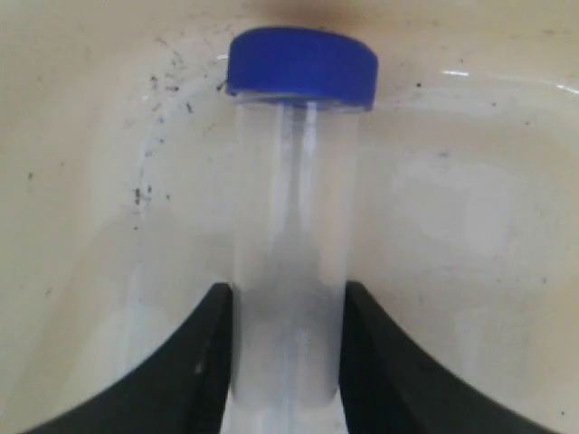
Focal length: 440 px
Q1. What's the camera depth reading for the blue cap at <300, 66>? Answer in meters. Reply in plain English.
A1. Estimated at 0.08 m.

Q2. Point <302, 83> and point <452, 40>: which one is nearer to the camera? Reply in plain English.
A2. It looks like point <302, 83> is nearer.

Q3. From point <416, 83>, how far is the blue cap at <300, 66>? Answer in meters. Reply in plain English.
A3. Best guess: 0.05 m.

